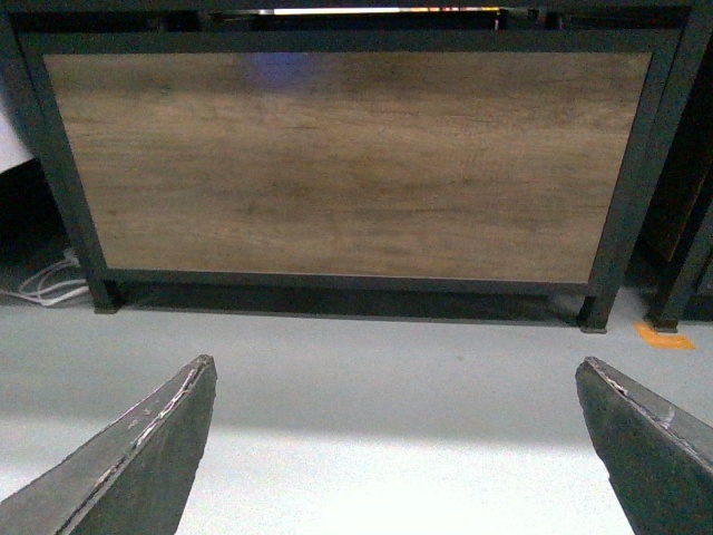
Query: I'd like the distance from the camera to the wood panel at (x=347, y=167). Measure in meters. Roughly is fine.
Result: 0.78 meters
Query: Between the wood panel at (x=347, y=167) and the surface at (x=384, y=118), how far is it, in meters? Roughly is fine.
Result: 0.11 meters
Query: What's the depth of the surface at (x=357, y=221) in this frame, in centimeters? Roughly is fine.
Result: 83 centimeters
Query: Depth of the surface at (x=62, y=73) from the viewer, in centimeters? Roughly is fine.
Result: 73 centimeters
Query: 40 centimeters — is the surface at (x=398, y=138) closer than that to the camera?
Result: No
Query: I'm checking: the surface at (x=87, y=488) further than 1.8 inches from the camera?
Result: Yes
